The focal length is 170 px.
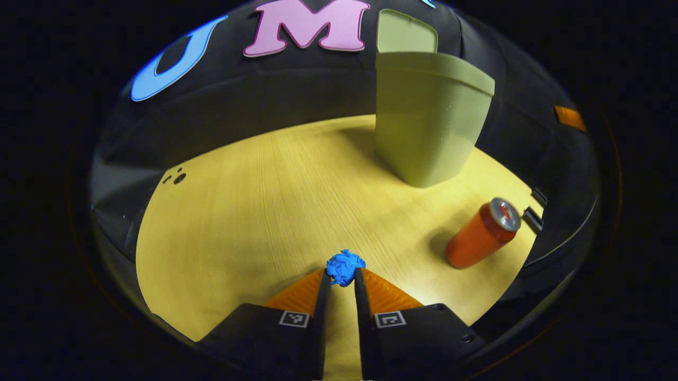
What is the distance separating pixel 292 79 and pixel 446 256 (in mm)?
627

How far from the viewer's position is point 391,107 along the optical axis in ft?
0.925

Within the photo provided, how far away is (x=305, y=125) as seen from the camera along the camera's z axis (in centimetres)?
54.1

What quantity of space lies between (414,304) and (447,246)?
185mm

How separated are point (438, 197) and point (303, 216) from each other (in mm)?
251

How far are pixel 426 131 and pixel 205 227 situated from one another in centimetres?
43.0

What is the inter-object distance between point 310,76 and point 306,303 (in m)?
0.586

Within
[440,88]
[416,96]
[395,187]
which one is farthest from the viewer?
[395,187]

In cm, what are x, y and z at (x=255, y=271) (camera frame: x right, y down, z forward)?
(-11.5, 11.9, 18.9)

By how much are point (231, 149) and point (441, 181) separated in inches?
23.40

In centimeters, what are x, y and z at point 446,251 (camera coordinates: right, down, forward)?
(16.2, 9.8, 20.7)

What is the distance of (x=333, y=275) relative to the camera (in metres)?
0.131

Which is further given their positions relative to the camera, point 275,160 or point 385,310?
point 275,160

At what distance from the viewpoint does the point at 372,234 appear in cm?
23.8

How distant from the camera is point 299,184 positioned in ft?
1.043

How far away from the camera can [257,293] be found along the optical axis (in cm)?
16.5

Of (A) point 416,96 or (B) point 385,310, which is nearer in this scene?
(B) point 385,310

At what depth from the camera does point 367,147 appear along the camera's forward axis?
423 mm

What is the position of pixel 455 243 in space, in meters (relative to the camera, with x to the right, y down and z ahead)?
(0.166, 0.078, 0.192)

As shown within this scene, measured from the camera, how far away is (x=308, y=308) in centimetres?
7.5

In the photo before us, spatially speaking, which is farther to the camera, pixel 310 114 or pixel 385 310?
pixel 310 114

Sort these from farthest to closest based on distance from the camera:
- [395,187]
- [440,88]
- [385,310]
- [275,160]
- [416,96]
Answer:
[275,160]
[395,187]
[416,96]
[440,88]
[385,310]

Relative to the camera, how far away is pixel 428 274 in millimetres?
185
